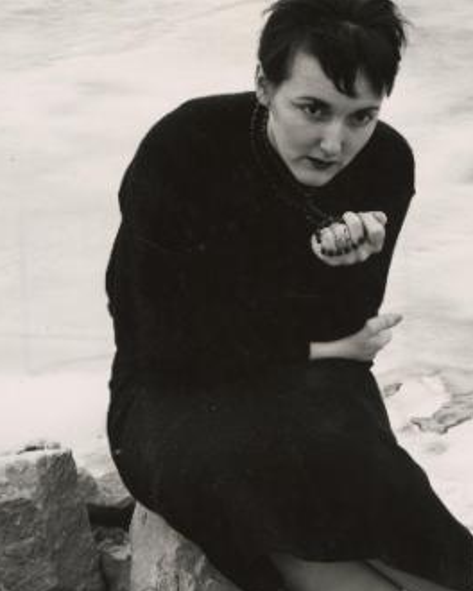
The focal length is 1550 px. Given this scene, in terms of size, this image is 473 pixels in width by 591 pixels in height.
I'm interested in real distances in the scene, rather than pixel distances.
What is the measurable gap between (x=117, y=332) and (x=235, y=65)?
9.98 feet

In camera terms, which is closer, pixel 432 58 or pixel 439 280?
pixel 439 280

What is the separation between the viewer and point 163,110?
5222 mm

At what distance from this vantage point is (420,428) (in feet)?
11.2

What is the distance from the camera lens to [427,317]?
3.95m

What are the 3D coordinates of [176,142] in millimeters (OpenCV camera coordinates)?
(-98, -250, 2530)

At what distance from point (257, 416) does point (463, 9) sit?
13.5 feet

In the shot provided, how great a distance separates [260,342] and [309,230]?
0.21 m

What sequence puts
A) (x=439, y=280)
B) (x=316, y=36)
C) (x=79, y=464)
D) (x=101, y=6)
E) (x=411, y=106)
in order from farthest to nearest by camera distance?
(x=101, y=6) > (x=411, y=106) > (x=439, y=280) > (x=79, y=464) > (x=316, y=36)

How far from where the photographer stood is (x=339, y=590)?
2397 mm

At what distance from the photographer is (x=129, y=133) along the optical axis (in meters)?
5.07

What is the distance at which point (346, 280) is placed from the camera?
257cm

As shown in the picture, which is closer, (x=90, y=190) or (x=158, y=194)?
(x=158, y=194)

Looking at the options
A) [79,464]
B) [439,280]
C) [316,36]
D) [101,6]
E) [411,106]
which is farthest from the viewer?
[101,6]

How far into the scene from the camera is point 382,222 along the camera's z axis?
246cm

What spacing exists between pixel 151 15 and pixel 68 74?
73 cm

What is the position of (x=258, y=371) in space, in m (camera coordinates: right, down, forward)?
(0.04, 0.12, 2.48)

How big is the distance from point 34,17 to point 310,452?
423cm

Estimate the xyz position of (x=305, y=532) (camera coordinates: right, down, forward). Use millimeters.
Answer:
(104, 357, 2335)

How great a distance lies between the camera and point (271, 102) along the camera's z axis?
8.03 feet

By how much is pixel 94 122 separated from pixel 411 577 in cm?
302

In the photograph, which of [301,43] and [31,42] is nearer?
[301,43]

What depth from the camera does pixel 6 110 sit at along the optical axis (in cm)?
530
